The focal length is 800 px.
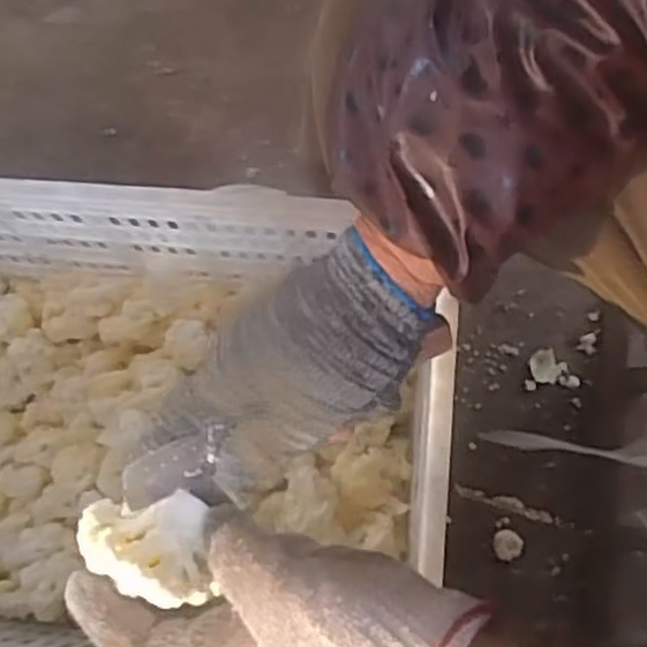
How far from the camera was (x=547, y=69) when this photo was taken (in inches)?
12.08

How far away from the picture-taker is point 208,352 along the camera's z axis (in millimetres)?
739

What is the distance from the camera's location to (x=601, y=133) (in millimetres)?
322

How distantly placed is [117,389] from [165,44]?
0.444 meters

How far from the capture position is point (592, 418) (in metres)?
0.820

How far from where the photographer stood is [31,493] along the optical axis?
2.454 ft

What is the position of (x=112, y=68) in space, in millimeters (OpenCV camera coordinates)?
(-253, -308, 935)

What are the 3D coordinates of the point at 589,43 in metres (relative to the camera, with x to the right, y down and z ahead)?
(0.102, -0.108, 0.298)

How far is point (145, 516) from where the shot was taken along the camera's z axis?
0.378 meters

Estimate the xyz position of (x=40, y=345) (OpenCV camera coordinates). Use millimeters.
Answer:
(-274, 18, 788)

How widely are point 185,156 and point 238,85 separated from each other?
109 mm

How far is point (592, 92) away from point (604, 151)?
0.086 ft

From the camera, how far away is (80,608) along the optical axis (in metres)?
0.370

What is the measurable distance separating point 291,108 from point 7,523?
52.6 cm

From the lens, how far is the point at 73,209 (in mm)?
632

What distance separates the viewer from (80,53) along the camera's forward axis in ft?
3.091

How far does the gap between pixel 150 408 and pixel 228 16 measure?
0.513 meters

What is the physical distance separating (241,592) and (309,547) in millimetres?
55
